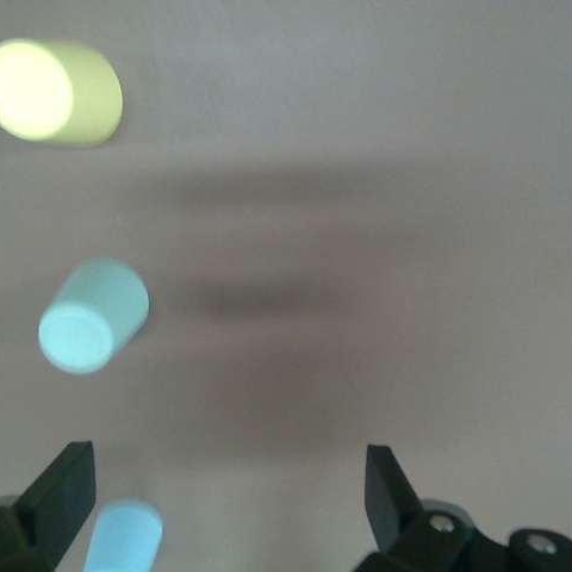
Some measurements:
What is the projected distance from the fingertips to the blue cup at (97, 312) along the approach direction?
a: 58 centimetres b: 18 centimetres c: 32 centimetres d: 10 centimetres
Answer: b
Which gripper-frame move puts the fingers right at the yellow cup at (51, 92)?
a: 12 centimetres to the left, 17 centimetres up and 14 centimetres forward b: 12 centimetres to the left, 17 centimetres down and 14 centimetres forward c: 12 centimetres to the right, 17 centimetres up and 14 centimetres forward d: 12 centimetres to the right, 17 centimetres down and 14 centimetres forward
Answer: a
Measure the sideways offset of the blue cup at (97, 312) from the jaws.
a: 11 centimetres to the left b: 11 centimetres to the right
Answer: a
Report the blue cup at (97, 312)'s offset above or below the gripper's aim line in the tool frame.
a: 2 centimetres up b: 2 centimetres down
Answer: a
